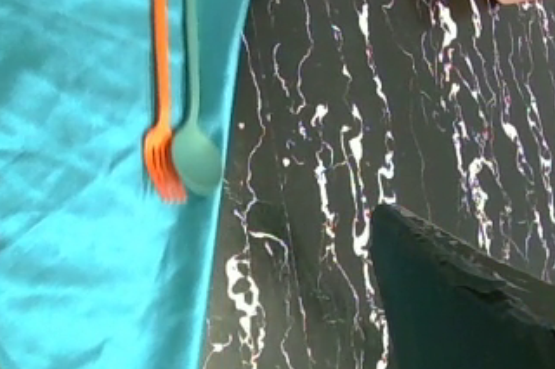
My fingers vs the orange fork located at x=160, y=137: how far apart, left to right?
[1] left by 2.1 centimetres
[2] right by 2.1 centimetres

[1]

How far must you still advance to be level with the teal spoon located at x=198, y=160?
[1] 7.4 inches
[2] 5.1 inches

[1]

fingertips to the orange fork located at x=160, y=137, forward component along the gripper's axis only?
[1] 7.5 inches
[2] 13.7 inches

[1]

